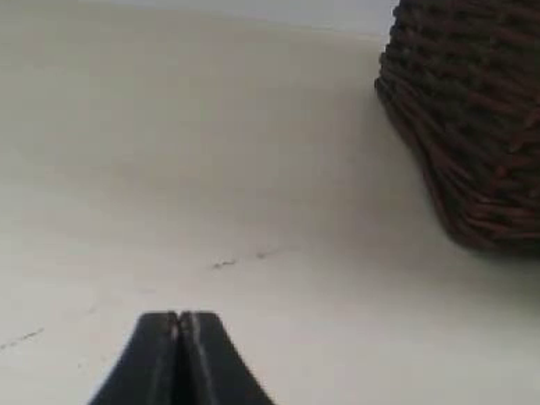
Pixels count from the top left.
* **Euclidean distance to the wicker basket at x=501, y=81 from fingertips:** 34.8 centimeters
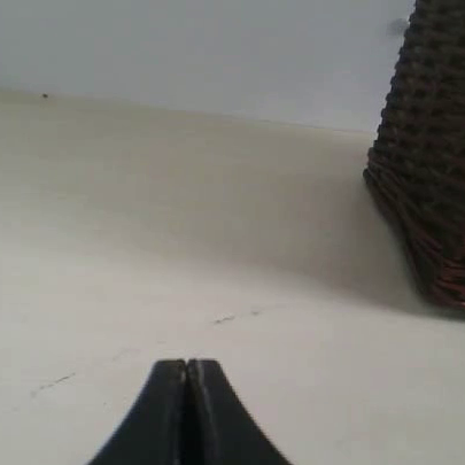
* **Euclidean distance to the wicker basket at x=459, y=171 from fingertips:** 34.9 centimeters
